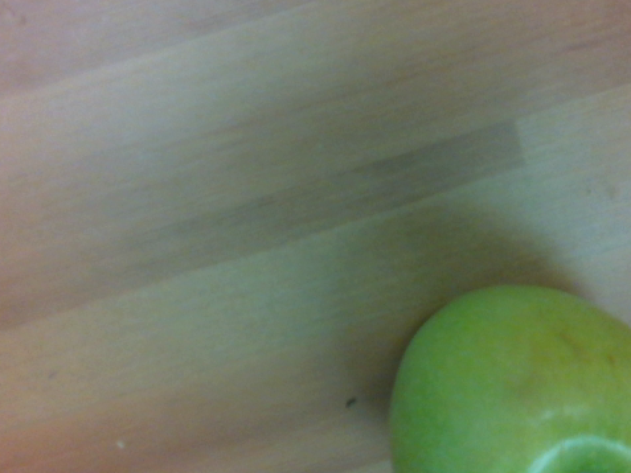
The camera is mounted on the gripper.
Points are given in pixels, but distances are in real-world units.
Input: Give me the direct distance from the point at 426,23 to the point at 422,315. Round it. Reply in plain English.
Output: Around 3 in.
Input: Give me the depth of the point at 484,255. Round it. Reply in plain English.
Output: Estimated at 8 in.
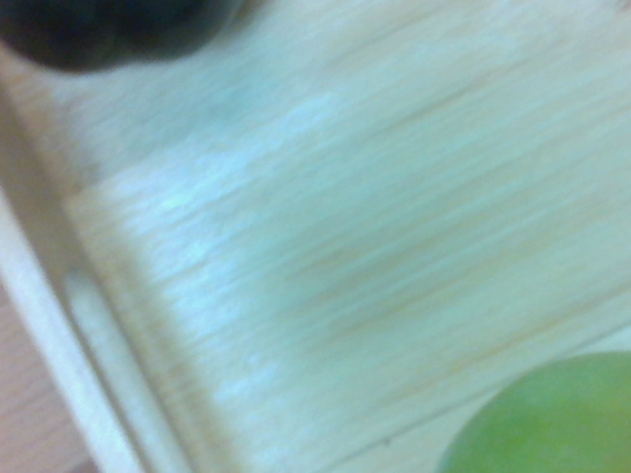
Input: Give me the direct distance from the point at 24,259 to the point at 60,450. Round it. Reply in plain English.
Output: Around 2 in.
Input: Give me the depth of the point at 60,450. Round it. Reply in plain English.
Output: Estimated at 9 in.
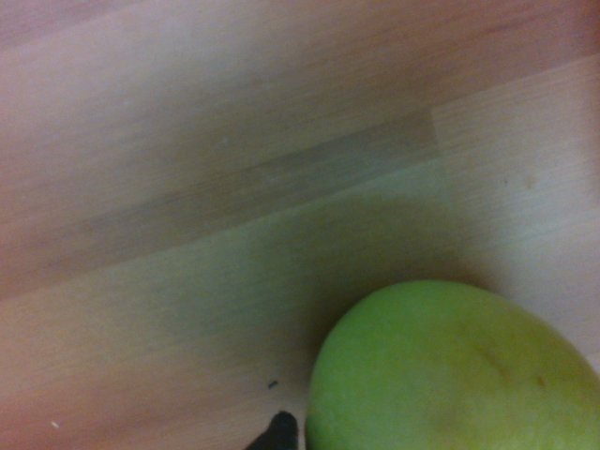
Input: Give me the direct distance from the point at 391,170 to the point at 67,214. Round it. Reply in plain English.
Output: Around 3 in.
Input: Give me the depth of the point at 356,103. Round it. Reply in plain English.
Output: Estimated at 5 in.
